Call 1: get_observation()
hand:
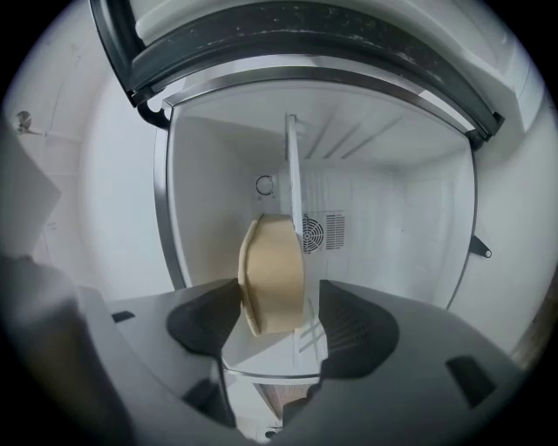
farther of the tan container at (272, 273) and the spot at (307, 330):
The spot at (307, 330).
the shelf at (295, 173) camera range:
13.1 cm.
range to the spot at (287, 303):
9.1 cm.
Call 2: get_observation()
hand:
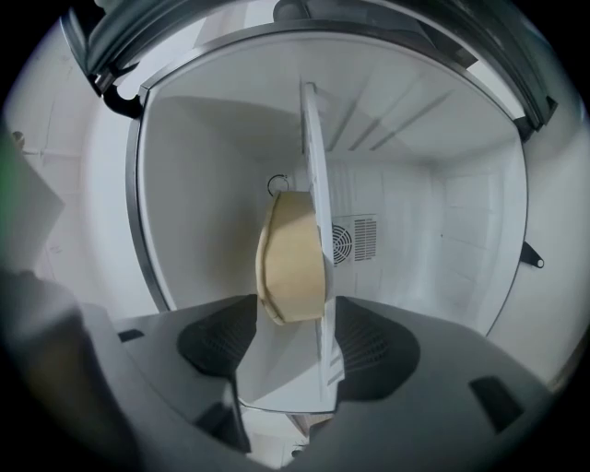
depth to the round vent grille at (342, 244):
26.6 cm.
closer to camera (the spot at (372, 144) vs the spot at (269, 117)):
The spot at (269, 117).
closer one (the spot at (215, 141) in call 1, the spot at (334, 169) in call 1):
The spot at (215, 141) in call 1.
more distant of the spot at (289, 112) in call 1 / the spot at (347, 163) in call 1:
The spot at (347, 163) in call 1.
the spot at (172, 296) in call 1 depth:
5.1 cm.
